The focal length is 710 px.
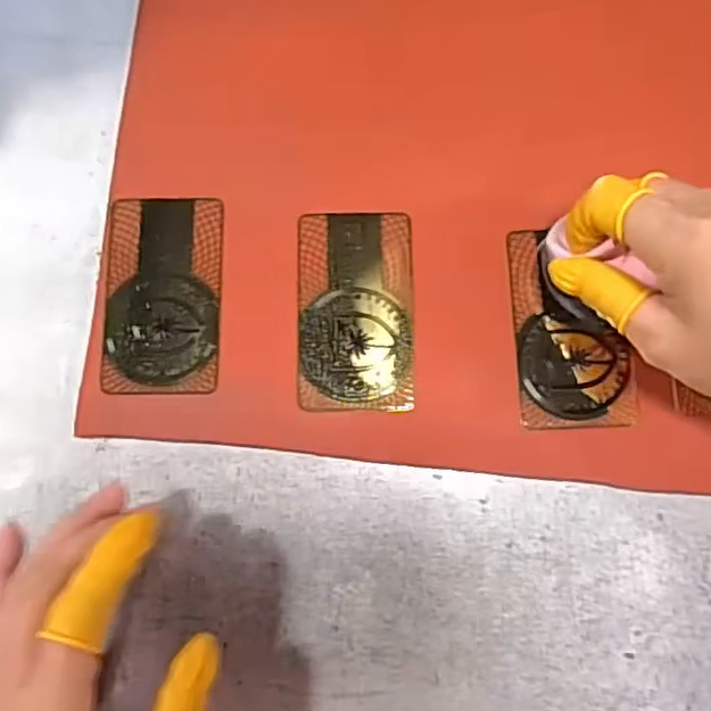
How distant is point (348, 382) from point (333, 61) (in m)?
0.183

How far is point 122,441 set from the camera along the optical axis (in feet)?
0.990

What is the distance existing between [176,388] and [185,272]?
0.051m

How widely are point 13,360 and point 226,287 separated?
0.098m

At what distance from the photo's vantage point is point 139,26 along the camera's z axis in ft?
1.090

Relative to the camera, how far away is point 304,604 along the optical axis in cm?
28.6

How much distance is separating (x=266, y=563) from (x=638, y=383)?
17.0 cm

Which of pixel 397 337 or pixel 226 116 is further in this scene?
pixel 226 116

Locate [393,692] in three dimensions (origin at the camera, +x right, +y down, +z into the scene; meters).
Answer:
(0.015, 0.133, 0.280)

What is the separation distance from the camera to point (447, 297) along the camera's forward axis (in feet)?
0.987

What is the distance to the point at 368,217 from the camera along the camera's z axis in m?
0.309

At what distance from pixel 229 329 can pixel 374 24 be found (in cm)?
19.6

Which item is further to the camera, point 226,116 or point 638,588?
point 226,116

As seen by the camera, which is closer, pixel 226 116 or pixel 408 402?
pixel 408 402

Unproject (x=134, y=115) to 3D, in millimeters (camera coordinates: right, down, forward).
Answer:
(-101, -110, 325)

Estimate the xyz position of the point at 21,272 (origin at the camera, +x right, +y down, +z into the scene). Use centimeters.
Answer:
(-14.7, -3.6, 31.2)

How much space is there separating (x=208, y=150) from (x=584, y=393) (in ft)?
0.648

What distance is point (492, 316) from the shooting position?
0.299m

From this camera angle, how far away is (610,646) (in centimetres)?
28.2

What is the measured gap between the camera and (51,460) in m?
0.298

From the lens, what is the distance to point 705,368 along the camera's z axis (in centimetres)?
24.0
